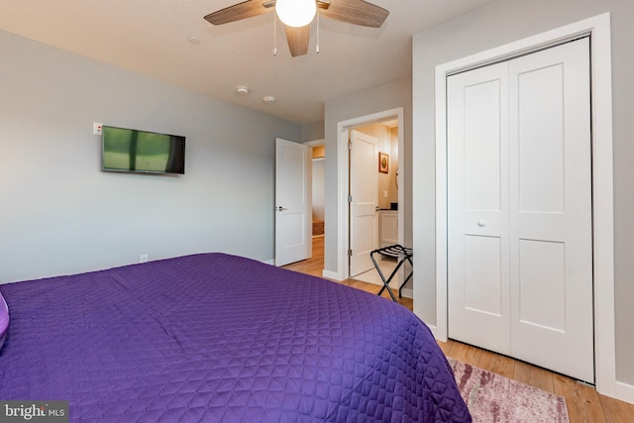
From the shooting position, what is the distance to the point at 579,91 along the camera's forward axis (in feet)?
5.04

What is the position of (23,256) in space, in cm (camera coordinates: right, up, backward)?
(-248, -38, -219)

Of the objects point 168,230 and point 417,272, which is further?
point 168,230

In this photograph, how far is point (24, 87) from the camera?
2184mm

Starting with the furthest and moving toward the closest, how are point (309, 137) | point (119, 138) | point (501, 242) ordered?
1. point (309, 137)
2. point (119, 138)
3. point (501, 242)

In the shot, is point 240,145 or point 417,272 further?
point 240,145

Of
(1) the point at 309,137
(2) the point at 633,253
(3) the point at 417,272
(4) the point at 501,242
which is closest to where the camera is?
(2) the point at 633,253

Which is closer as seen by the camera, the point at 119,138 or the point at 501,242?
the point at 501,242

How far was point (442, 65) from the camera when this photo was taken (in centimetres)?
198

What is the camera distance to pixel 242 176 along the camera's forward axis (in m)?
3.80

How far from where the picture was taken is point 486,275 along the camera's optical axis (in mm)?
1876

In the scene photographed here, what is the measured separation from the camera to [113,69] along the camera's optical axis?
2629mm

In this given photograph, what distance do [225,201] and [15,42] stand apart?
2280 millimetres

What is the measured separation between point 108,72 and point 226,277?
8.65 feet

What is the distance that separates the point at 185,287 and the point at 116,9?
2069 mm

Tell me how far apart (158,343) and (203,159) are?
2968 mm

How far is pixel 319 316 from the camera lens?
938 millimetres

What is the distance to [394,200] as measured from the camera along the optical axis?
203 inches

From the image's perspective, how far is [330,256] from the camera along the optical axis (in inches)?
143

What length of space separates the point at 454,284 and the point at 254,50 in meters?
2.64

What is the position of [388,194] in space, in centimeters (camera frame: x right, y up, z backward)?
(140, 33, -505)

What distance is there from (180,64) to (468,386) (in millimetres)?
3548

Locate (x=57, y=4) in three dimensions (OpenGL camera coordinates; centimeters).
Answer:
(-181, 144, -181)
